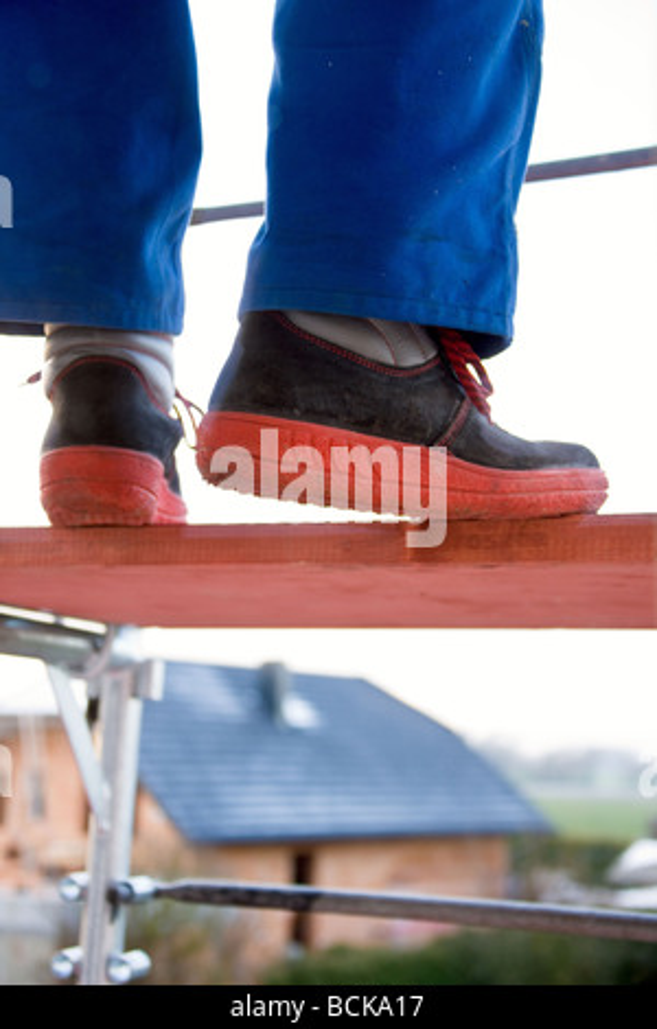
Q1. Check whether the distance from the camera to the spot at pixel (x=156, y=123) is below 3.1 m.
A1. Yes.

Q2. How far is the red rubber sole at (x=465, y=482) from where the picture was taken? Report lengths in meters. Roughly is fine.
A2. 1.2

Q3. I want the one farther from the camera, the red shoelace at (x=467, y=368) or the metal pole at (x=114, y=828).
A3. metal pole

